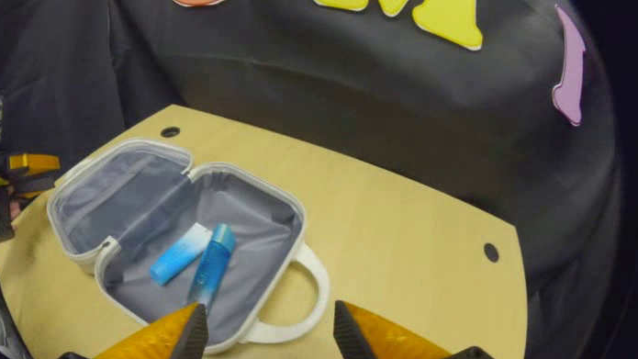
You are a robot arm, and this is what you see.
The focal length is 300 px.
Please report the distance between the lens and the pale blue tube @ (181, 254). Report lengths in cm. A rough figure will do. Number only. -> 38
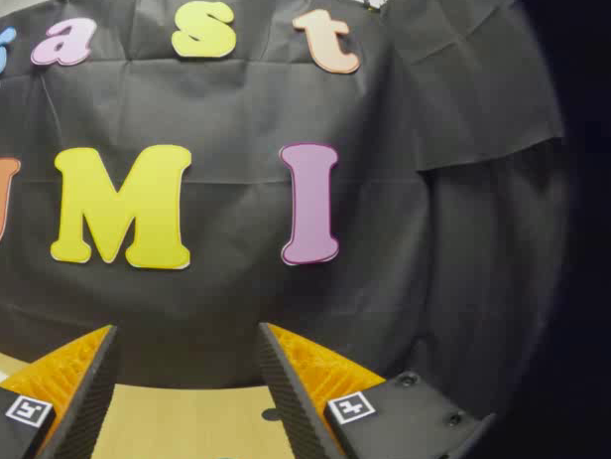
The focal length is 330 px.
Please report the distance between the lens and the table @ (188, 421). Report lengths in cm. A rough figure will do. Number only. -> 54
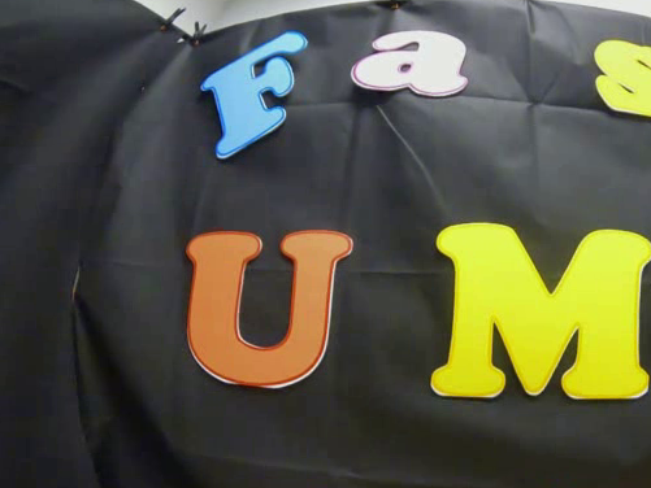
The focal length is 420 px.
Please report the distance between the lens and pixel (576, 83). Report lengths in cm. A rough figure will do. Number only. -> 59
